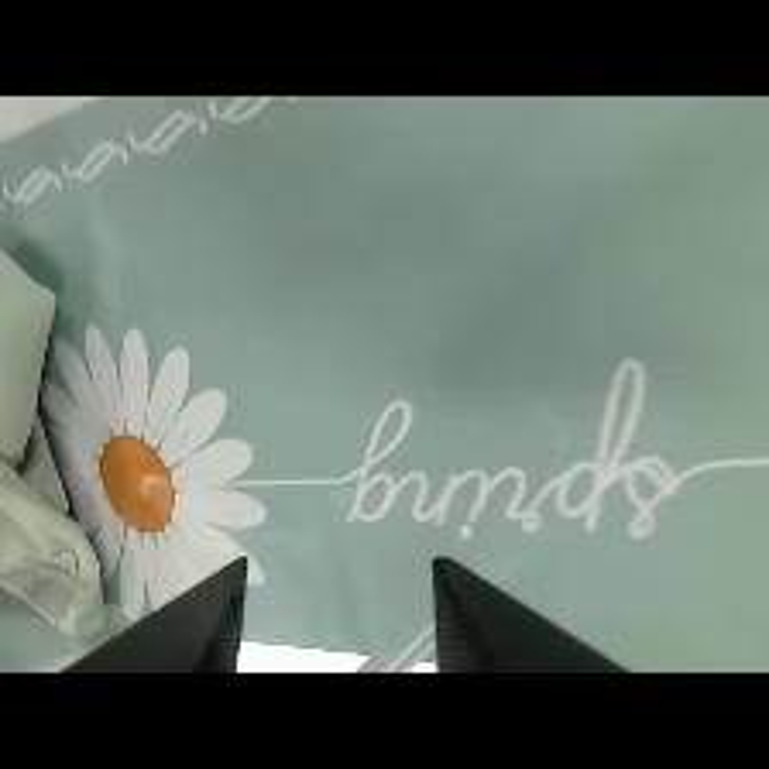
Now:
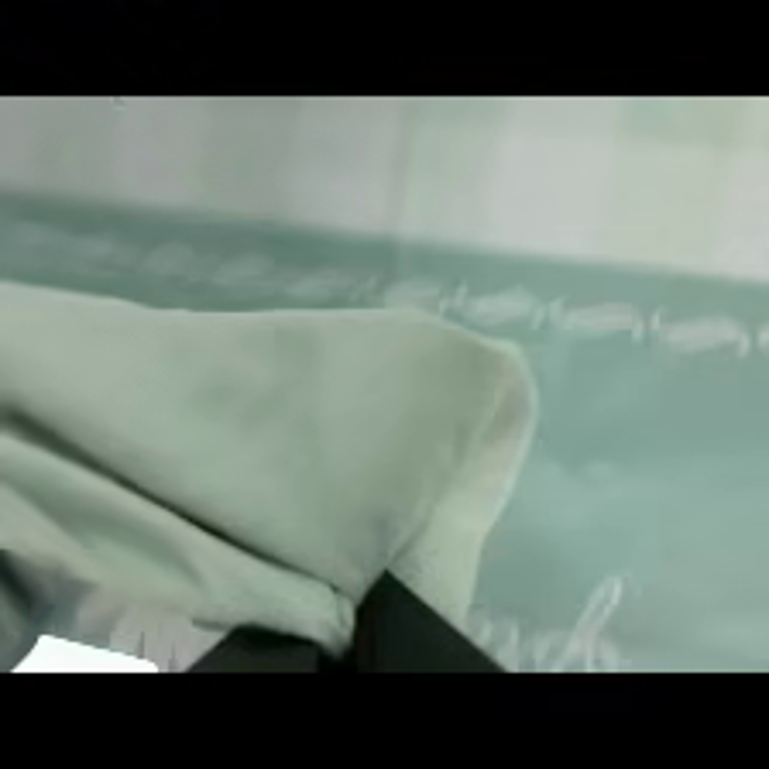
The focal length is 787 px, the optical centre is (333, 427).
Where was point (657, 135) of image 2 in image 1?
out of view
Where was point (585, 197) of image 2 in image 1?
out of view
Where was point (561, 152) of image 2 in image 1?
out of view
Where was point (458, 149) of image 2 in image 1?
out of view
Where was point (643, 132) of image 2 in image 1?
out of view
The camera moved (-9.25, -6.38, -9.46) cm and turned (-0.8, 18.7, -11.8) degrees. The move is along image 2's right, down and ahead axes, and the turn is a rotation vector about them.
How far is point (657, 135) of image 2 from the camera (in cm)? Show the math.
In image 1: out of view, so can't triangulate
Depth ≈ 27.5 cm
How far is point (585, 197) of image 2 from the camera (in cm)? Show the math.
In image 1: out of view, so can't triangulate
Depth ≈ 28.5 cm
